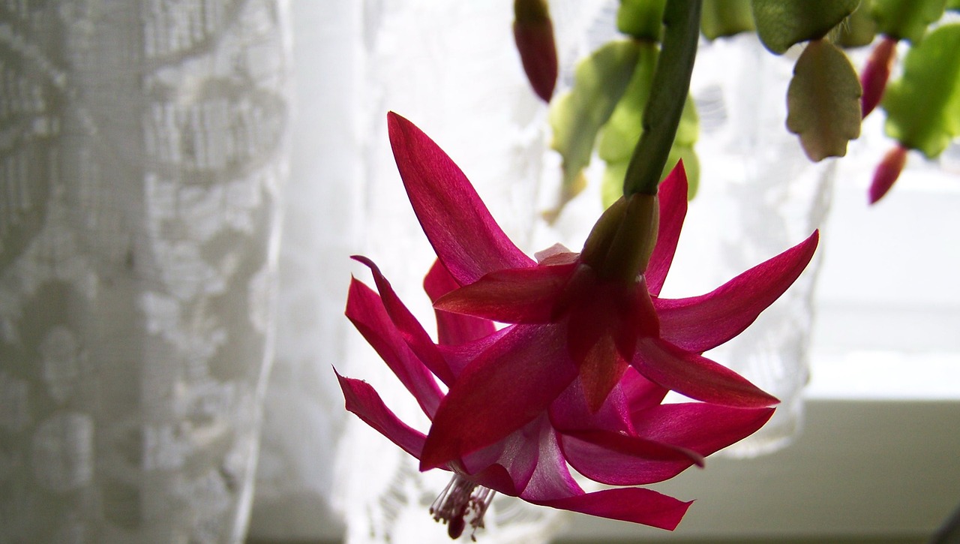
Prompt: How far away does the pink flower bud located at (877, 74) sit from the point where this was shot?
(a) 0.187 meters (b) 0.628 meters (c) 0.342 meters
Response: a

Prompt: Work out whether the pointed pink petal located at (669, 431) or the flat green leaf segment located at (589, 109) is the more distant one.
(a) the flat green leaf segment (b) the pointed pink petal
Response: a

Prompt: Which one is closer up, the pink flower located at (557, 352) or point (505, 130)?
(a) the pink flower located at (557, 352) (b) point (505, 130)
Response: a

